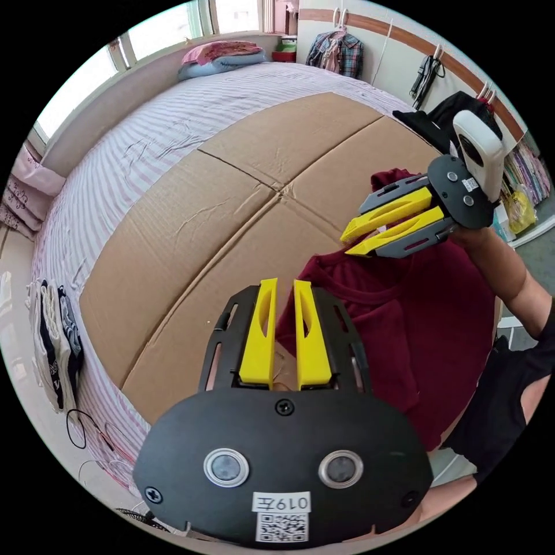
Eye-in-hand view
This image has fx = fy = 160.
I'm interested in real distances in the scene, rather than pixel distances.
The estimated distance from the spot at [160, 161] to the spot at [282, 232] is 65 cm.
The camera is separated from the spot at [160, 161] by 46 cm.
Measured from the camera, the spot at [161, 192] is 39 cm away.
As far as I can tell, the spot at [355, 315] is 32 cm from the camera.
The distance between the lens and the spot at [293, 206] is 37 cm.
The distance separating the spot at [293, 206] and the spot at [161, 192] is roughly 42 cm.
